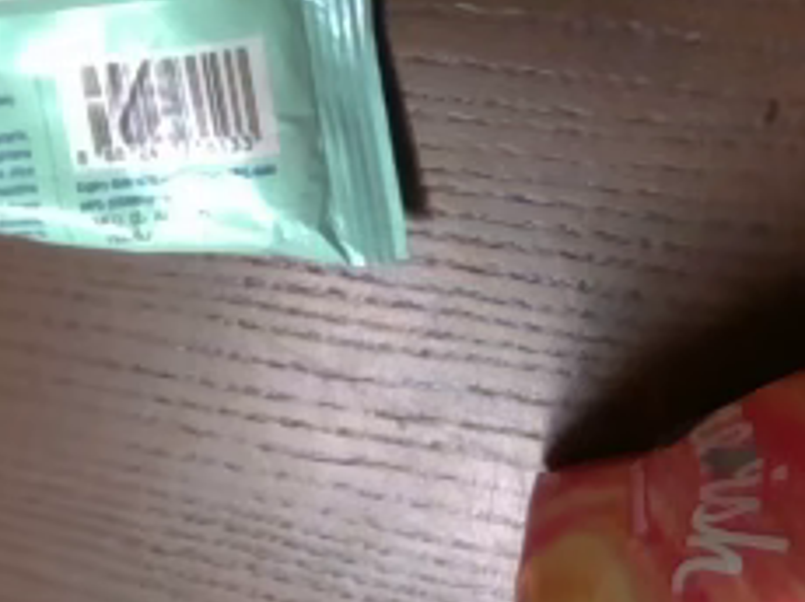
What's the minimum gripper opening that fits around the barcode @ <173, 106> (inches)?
0.6in, roughly.
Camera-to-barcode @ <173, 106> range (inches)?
Maybe 6.0in.
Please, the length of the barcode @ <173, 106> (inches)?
Probably 1.1in.
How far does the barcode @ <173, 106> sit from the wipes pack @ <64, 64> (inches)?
Close to 0.6in.
